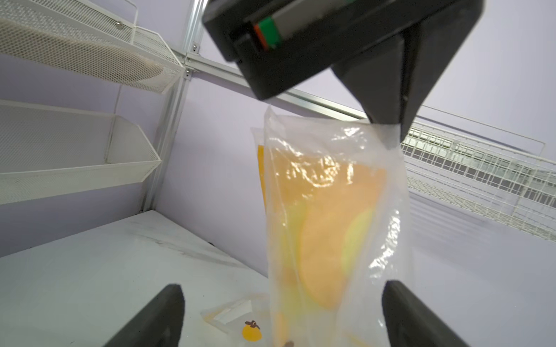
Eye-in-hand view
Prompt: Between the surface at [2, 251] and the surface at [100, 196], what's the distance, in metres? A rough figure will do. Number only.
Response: 0.16

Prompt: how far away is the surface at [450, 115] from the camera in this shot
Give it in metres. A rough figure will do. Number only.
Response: 0.44

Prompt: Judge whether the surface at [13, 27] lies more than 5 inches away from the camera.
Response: Yes.

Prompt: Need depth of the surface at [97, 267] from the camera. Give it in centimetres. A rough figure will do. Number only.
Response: 43

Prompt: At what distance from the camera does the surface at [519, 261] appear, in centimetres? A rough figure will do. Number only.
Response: 44

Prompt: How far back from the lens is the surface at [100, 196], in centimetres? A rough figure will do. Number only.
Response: 54

